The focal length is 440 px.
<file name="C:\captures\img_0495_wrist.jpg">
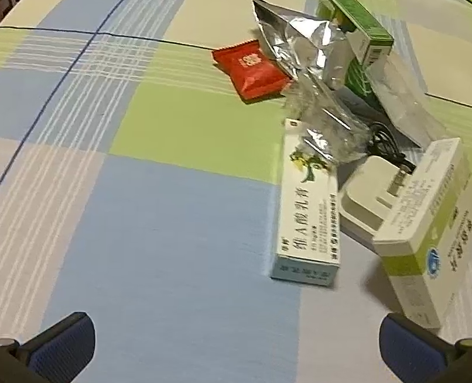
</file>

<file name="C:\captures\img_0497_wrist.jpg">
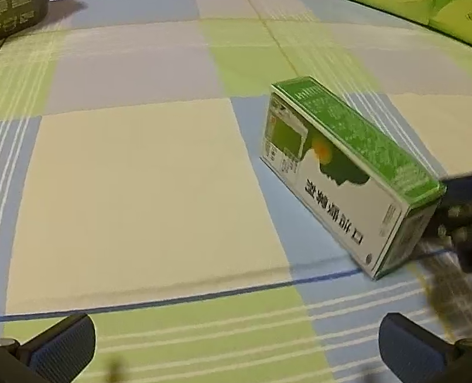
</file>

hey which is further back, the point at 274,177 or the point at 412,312 the point at 274,177
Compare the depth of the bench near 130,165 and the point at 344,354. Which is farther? the bench near 130,165
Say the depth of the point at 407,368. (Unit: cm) about 11.0 centimetres
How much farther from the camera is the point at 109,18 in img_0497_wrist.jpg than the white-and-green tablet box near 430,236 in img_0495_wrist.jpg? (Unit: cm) 21.2 centimetres
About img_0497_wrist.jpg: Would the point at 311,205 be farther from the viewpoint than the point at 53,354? yes
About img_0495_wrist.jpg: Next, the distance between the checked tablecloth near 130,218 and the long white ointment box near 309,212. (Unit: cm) about 11.6 centimetres
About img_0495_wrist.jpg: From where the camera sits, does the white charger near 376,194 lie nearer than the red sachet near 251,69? yes
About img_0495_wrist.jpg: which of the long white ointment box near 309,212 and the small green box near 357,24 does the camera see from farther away the small green box
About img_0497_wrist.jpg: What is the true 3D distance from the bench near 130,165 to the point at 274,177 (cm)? about 9.0 centimetres
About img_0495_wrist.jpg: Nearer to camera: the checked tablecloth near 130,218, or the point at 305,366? the point at 305,366
